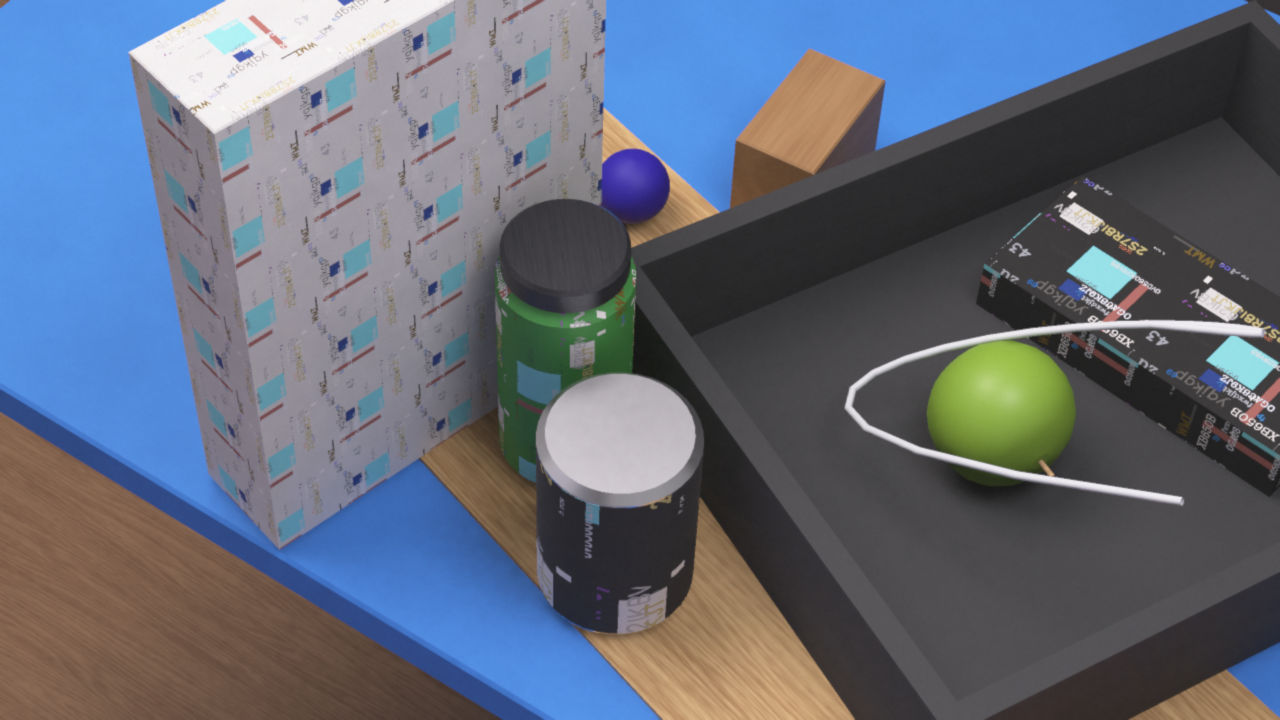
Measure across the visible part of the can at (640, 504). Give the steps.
True size: about 7.2 cm
Edges: (536, 504), (698, 504)
Size in the image = 698 - 536 = 162 px
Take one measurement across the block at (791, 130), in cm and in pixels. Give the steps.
True size: about 5.0 cm
Edges: (762, 107), (835, 165)
Size in the image = sqrt((835 - 762)^2 + (165 - 107)^2) = 93 px
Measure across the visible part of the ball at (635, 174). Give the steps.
True size: about 3.9 cm
Edges: (635, 148), (635, 223)
Size in the image = 223 - 148 = 75 px
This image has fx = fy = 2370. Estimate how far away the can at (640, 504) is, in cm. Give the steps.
Distance = focal length * true size / size in the image = 2370 * 7.2 / 162 = 105.3 cm
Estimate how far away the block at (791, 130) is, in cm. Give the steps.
Distance = focal length * true size / size in the image = 2370 * 5.0 / 93 = 127.4 cm
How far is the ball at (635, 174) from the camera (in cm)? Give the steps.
Distance = focal length * true size / size in the image = 2370 * 3.9 / 75 = 123.2 cm
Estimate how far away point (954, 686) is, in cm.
108.5
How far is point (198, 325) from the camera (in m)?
1.042
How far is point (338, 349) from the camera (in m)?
1.054
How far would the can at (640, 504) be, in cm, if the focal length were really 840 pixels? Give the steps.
Distance = focal length * true size / size in the image = 840 * 7.2 / 162 = 37.3 cm
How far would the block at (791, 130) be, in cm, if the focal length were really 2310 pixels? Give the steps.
Distance = focal length * true size / size in the image = 2310 * 5.0 / 93 = 124.2 cm
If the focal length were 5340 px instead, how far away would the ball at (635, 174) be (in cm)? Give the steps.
Distance = focal length * true size / size in the image = 5340 * 3.9 / 75 = 277.7 cm
